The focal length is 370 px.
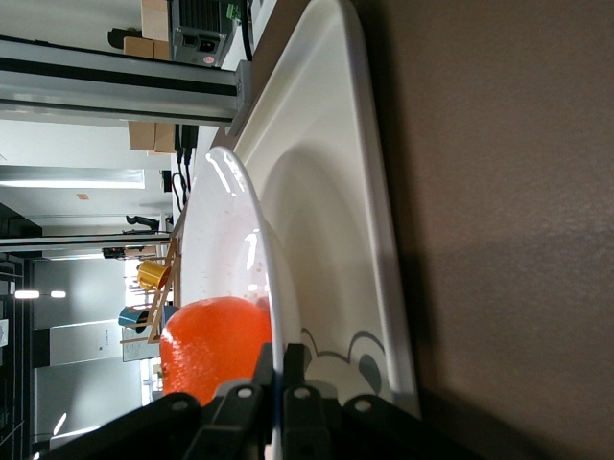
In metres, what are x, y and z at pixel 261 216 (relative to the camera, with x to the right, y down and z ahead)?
(-0.020, -0.006, 0.152)

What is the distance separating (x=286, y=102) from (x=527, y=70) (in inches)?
6.47

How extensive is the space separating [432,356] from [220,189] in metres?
0.173

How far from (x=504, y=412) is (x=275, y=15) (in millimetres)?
271

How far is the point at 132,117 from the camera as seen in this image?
0.323m

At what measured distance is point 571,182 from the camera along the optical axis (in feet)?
0.263

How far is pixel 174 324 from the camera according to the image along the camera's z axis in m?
0.189

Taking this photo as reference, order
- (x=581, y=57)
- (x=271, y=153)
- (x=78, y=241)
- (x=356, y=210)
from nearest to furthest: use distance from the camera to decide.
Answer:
(x=581, y=57), (x=356, y=210), (x=271, y=153), (x=78, y=241)

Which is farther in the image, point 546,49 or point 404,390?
point 404,390

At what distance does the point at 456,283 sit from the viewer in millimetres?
111

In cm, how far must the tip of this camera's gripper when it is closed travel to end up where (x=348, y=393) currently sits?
3.3

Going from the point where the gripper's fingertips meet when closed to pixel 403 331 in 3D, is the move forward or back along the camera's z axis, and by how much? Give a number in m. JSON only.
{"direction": "back", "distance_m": 0.038}

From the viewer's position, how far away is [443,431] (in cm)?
11.9

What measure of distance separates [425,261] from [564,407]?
5.4cm

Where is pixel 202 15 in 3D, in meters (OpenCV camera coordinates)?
(-0.115, -0.234, 0.398)

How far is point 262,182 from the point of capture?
288 millimetres

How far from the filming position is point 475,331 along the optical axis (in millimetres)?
105

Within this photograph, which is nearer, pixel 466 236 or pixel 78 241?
pixel 466 236

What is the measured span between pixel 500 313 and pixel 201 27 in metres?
0.420

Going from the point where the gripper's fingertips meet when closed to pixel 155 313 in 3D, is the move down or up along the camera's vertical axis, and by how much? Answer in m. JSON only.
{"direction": "down", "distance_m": 0.185}

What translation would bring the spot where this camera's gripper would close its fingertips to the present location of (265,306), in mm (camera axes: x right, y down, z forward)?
(-16, -15, 60)

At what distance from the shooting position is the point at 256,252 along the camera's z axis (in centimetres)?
24.0

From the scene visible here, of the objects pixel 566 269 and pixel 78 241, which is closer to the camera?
pixel 566 269

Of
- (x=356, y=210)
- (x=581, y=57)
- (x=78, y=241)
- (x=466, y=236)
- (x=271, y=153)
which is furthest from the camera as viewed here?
(x=78, y=241)

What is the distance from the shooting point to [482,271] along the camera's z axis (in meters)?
0.103

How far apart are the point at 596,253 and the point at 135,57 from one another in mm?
344

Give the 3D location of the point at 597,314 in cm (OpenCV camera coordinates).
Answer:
(6.0, 1.7, 7.6)
